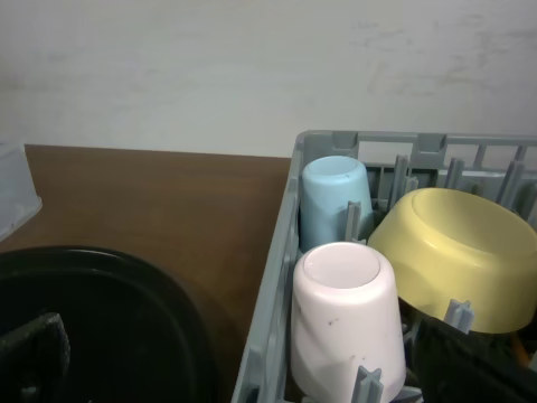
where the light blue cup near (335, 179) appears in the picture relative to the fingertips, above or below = Above.
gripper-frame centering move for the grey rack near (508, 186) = 28 centimeters to the right, 7 centimeters down.
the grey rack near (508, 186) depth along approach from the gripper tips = 28 centimeters.
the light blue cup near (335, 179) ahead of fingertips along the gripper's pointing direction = 22 centimeters.
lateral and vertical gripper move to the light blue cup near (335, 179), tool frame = 8 centimeters to the right, 4 centimeters down.
